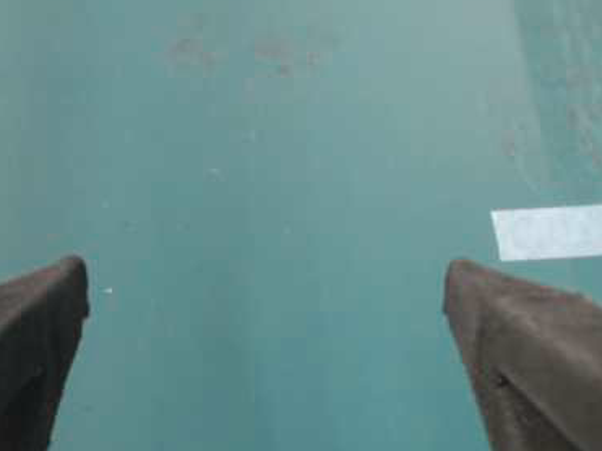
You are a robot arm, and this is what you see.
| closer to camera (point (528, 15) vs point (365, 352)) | point (365, 352) |
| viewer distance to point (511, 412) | 13.3 centimeters |
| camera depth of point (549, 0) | 37.7 centimeters |
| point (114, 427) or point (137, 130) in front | point (114, 427) |
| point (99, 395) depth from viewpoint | 28.1 centimeters |
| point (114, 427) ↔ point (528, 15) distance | 20.4 centimeters |
